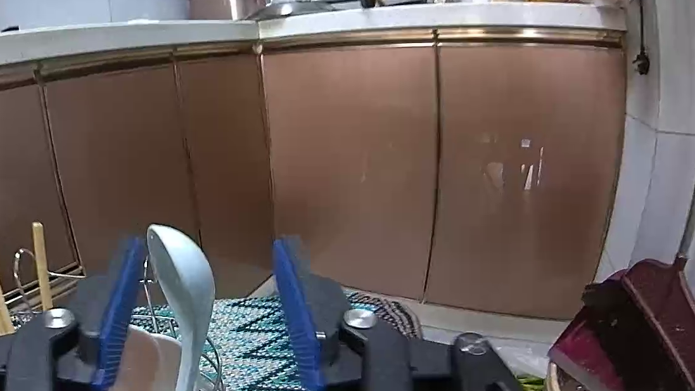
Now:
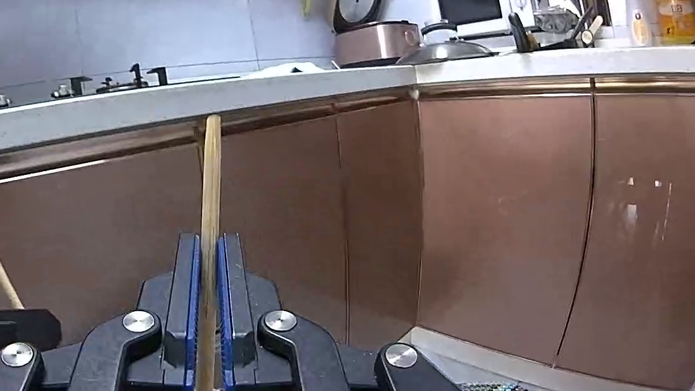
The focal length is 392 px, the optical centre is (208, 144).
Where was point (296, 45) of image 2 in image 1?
[150, 9]
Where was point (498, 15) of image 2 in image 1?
out of view
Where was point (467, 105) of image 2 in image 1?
[309, 57]
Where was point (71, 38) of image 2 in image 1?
out of view
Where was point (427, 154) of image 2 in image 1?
[272, 105]
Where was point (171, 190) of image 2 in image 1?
[15, 129]
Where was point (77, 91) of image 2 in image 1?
out of view
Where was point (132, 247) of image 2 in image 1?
out of view
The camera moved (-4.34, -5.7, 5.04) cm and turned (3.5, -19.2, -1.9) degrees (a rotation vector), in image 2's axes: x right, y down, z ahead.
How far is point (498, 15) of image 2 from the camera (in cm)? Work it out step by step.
In image 1: out of view, so can't triangulate
Depth by eye ≈ 98.4 cm
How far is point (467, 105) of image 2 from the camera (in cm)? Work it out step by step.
In image 1: (309, 57)
Lens distortion: too large to triangulate
Depth by eye ≈ 73.1 cm
